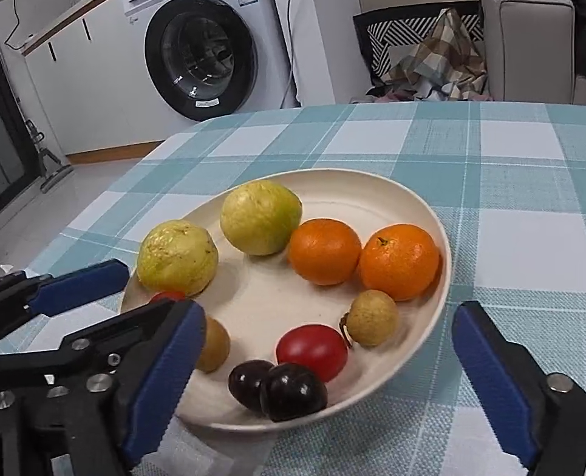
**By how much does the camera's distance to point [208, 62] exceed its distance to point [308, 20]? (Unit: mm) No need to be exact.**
341 millimeters

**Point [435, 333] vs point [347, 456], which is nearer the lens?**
Point [347, 456]

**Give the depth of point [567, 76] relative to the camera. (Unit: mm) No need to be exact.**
607 millimeters

